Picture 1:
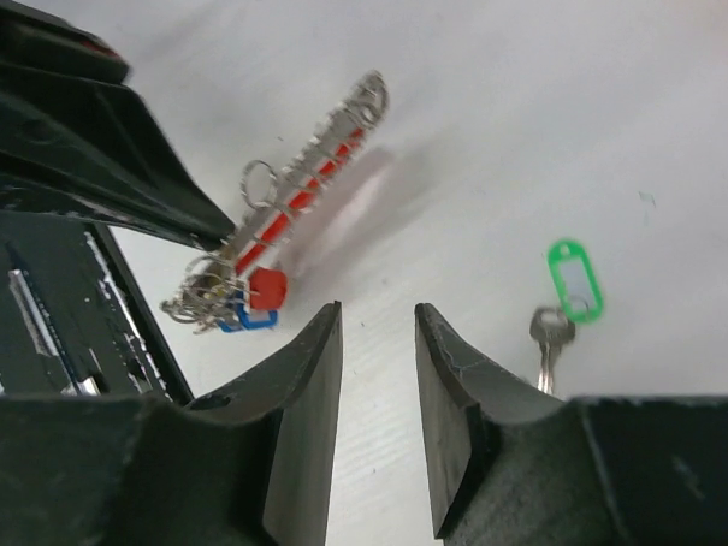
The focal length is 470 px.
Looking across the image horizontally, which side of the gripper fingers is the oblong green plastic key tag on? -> right
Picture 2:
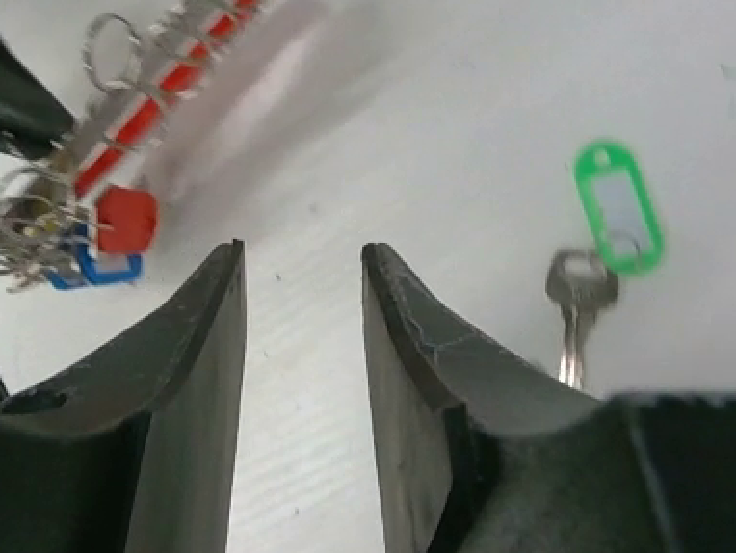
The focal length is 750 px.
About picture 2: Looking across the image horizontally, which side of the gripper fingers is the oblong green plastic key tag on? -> right
